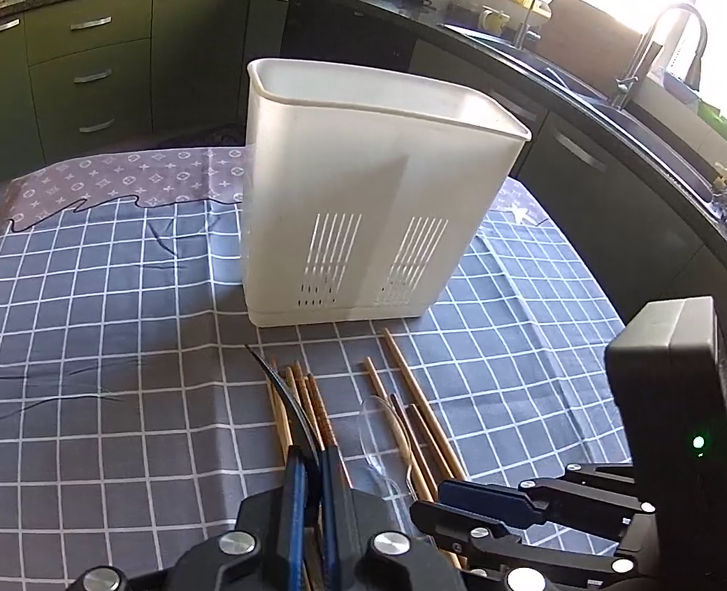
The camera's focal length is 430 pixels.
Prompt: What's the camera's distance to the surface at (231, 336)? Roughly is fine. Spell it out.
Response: Two hundred sixty-seven millimetres

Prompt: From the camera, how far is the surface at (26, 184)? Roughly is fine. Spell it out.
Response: Three hundred twenty-four millimetres

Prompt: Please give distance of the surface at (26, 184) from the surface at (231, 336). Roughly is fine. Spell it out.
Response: Two hundred ninety-four millimetres

